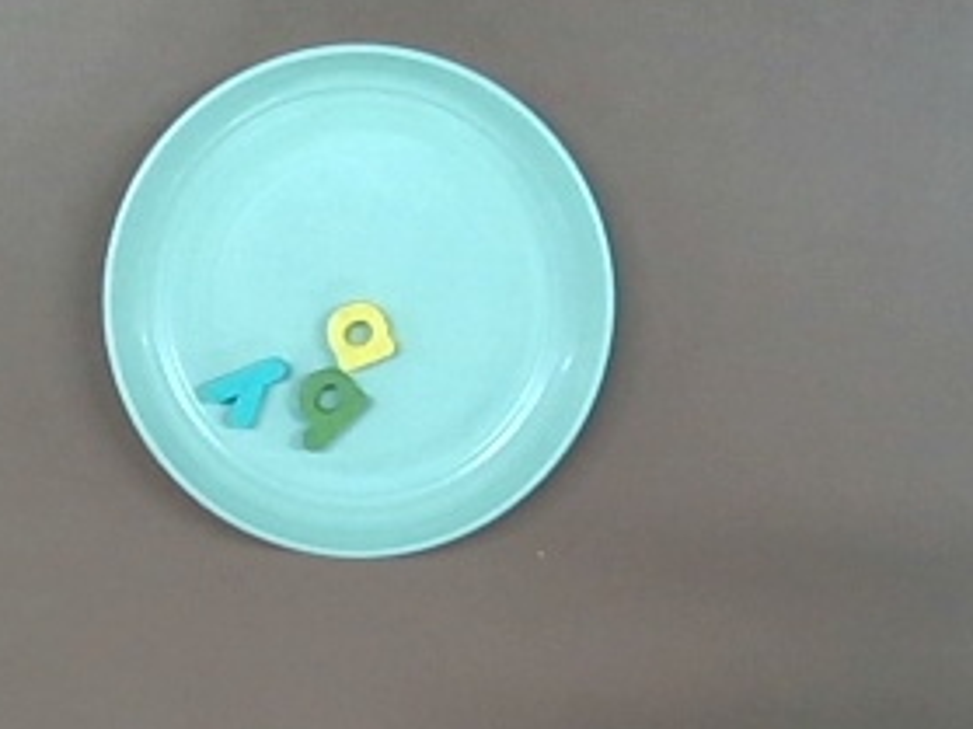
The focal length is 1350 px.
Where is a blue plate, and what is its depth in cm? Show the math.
Location: (340, 176)
Edges: (359, 47), (359, 556)
Apparent size = 556 - 47 = 509 px
Physical size ~ 19.8 cm
Distance from the camera = focal length * physical size / apparent size = 1350 * 19.8 / 509 = 52.5 cm
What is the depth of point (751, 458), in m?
0.57
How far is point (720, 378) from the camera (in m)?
0.56
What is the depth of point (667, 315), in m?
0.55
